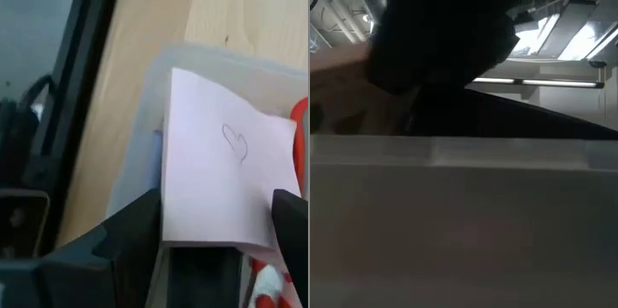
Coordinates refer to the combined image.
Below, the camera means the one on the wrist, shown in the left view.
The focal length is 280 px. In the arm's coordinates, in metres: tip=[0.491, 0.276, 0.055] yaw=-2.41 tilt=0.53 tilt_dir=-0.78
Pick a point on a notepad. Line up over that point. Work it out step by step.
Notepad: pixel (218, 168)
Where the gripper would land: (221, 203)
Offset right in the image ≈ -0.001 m
Offset up in the image ≈ 0.013 m
Image right, in the arm's axes = (cos(yaw), sin(yaw)) = (cos(-2.41), sin(-2.41)) = (-0.744, -0.668)
Image up, in the arm's axes = (-sin(yaw), cos(yaw)) = (0.668, -0.744)
Move = offset right × image right + offset up × image up = -0.001 × (-0.744, -0.668) + 0.013 × (0.668, -0.744) = (0.009, -0.009) m
New position = tip + move = (0.491, 0.276) + (0.009, -0.009) = (0.500, 0.267) m
Length of the move = √(0.009² + (-0.009)²) = 0.013 m
Lined up to begin with (within 0.02 m)? 0.013 < 0.02, so yes
